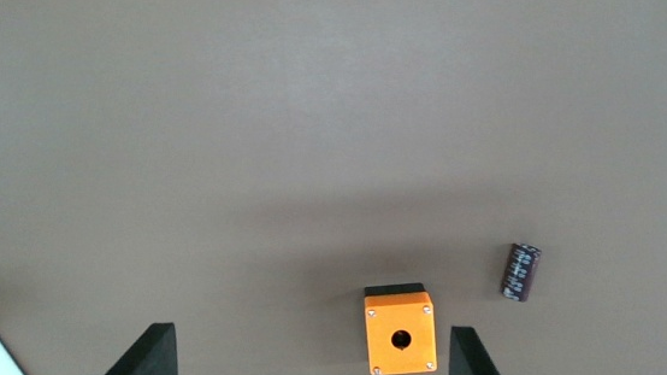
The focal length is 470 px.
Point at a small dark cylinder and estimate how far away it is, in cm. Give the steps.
Position in the image: (520, 270)
Edge pixels: (511, 298), (528, 245)
Size in pixels = √((528 − 511)² + (298 − 245)²) = 56 px
True size ≈ 6.4 cm
Distance from the camera = focal length × true size / size in pixels = 470 × 6.4 / 56 = 53.7 cm
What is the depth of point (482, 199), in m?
0.545
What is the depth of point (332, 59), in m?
0.528
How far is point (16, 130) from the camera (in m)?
0.540
